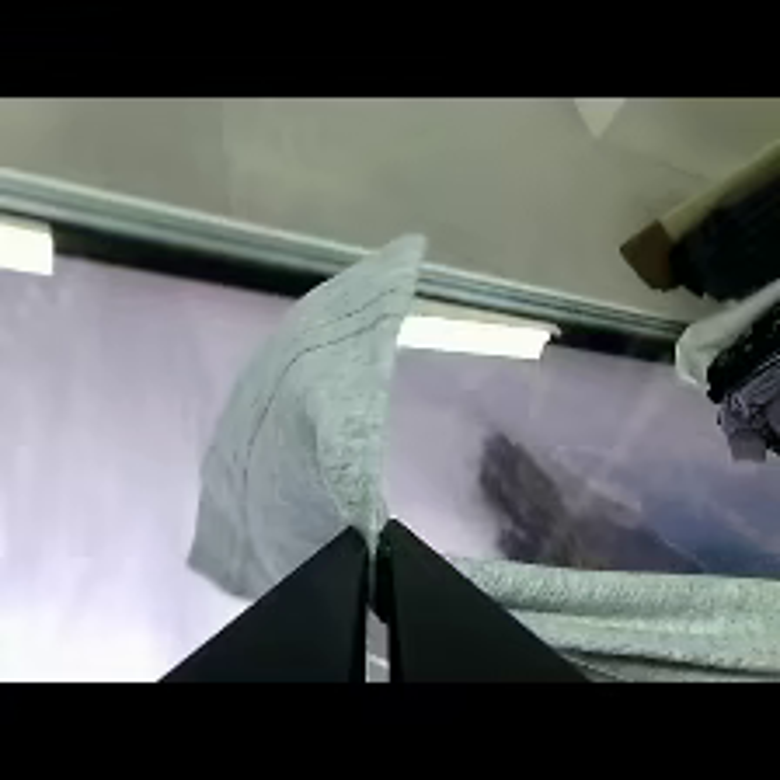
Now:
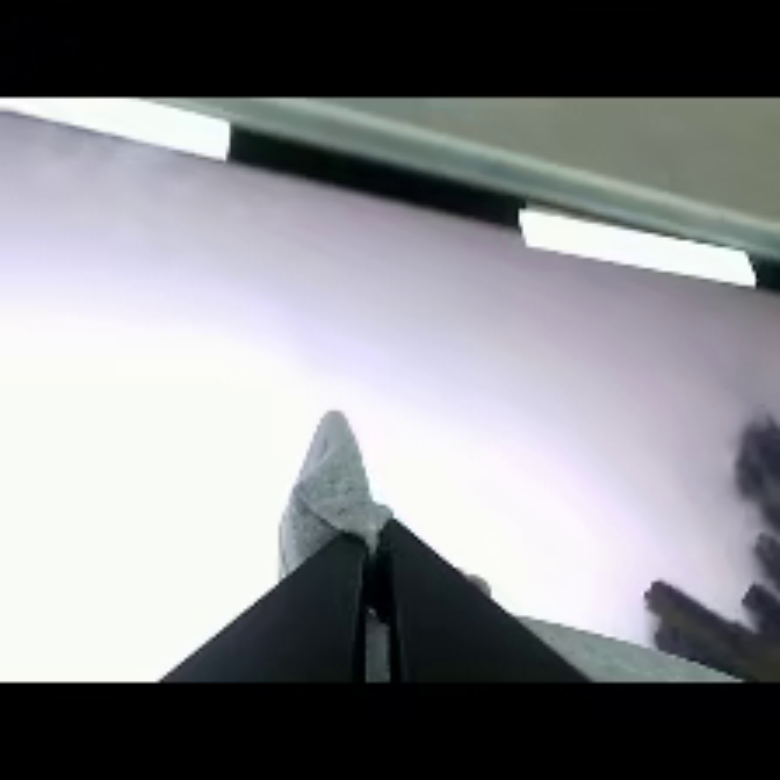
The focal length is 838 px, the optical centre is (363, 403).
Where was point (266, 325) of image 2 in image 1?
[51, 380]
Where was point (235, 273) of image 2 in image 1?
[22, 342]
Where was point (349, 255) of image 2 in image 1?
[122, 323]
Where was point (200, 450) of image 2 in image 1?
out of view
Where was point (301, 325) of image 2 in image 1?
[82, 378]
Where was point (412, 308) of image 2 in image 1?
[178, 360]
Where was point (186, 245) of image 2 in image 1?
out of view
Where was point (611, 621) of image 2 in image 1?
hidden
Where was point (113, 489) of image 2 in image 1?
out of view
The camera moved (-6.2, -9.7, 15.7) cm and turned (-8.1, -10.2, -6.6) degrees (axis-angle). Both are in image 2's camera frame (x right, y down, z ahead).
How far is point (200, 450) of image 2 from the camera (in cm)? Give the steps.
Match in image 1: out of view, so can't triangulate
Depth ≈ 56.5 cm
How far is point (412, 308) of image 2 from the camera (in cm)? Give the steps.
Match in image 1: (178, 360)
Lens distortion: small
With the camera's turn undone = (178, 360) rotated by (8.1, 10.2, 6.6) degrees = (341, 229)
Shift in y = 229 − 308 = -79 px
Pixels from centre = 229 − 403 = -174 px
Depth = (focal length × move down − pixels from centre × move ahead) / shift = (838 × (-9.7) − (-174) × 15.7) / (-79) = (-8128.6 − (-2731.8)) / (-79) = -5396.8 / (-79) = 68.3 cm
